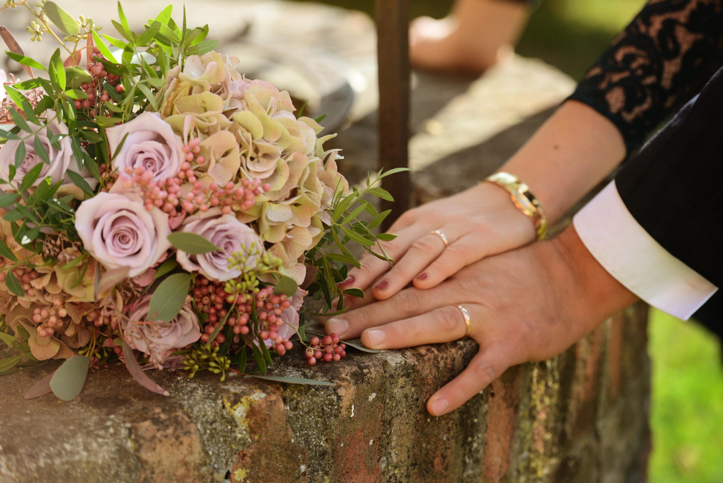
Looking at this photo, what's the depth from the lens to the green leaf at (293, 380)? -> 51.2 centimetres.
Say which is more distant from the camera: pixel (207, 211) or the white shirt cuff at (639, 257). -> The white shirt cuff at (639, 257).
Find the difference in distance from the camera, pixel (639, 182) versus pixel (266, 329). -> 8.3 centimetres.
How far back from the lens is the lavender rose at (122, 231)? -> 45.7 centimetres.
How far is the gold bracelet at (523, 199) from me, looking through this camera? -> 66.6 centimetres.
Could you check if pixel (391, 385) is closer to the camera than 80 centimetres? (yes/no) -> Yes.
